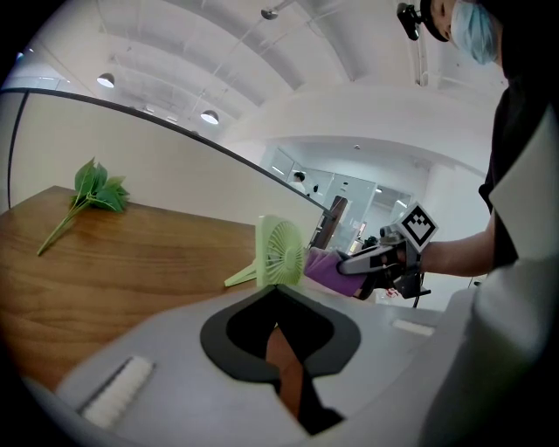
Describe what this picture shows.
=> A fisheye view from a gripper shows a wooden tabletop with a leafy green sprig and a small light green fan, while a person in a face mask stands at the right near a second device with a black-and-white marker, in a bright white room.
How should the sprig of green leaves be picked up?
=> Grip it gently by the stem so the leaves don't get crushed.
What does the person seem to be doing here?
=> They seem to be using hand-held grippers to handle items at a table, with one gripper near a purple object.
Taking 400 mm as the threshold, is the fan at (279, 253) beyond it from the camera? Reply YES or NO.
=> NO.
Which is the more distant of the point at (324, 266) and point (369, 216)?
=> Point (369, 216).
